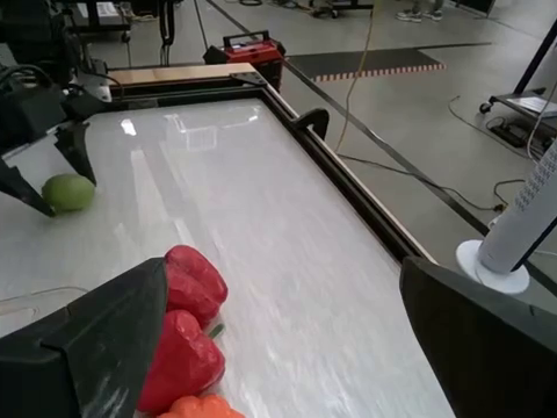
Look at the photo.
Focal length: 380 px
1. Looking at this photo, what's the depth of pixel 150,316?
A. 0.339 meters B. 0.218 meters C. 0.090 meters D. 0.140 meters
C.
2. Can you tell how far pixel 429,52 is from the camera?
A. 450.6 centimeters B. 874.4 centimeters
A.
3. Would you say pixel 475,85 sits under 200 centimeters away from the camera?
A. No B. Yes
A.
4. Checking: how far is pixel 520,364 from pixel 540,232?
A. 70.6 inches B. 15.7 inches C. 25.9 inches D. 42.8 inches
A.
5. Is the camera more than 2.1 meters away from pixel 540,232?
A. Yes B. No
B.
